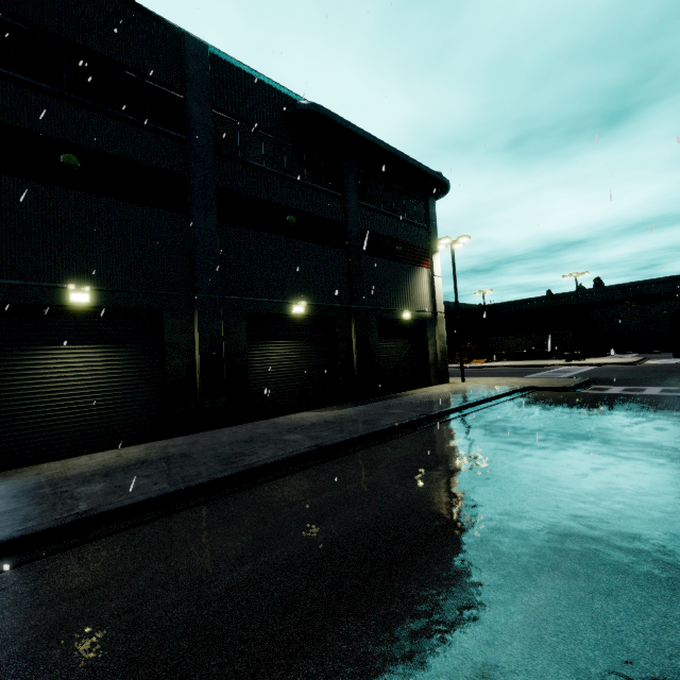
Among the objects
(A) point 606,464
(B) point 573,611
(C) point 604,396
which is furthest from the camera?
(C) point 604,396

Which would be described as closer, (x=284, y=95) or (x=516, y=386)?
(x=284, y=95)

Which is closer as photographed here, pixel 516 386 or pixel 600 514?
pixel 600 514

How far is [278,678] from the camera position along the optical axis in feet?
9.29

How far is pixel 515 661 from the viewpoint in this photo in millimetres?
2844

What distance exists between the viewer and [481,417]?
1279cm

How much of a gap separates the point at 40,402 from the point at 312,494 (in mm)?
8657

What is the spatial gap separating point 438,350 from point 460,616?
20.5 meters

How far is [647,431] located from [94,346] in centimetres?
1637

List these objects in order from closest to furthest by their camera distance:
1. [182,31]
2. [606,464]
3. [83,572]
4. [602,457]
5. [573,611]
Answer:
1. [573,611]
2. [83,572]
3. [606,464]
4. [602,457]
5. [182,31]

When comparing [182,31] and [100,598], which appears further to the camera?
[182,31]

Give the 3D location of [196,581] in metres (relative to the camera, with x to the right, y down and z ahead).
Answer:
(-1.76, 2.96, 4.16)

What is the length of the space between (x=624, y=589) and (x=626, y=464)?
4.56 m

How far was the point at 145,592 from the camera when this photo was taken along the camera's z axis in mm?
4031

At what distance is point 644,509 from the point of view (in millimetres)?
5195

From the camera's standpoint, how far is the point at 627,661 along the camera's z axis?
2.78 meters

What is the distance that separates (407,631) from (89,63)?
54.1 feet

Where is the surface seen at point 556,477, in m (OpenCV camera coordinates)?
(4.22, 2.69, 6.64)

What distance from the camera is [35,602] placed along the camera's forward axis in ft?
13.0

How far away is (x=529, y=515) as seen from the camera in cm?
523

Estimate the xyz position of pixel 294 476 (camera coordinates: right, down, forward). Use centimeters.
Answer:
(-102, 308, 766)

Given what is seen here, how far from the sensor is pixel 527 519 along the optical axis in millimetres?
5141

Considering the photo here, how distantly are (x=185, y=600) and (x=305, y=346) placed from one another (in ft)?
41.2
